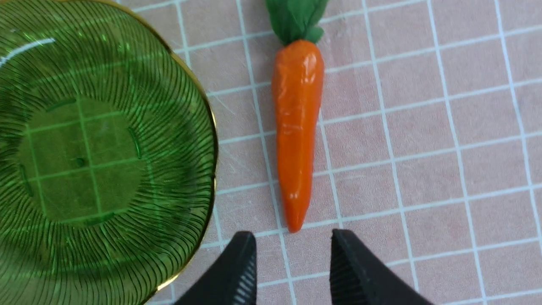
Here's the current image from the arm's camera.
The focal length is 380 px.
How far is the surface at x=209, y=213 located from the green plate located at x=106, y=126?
about 117 millimeters

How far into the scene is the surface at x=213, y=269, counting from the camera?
about 92 millimeters

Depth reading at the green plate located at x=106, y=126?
about 312 millimeters

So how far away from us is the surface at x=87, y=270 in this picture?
about 317 millimeters

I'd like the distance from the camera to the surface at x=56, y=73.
about 305 millimeters

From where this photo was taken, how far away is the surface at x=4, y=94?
about 304 millimeters

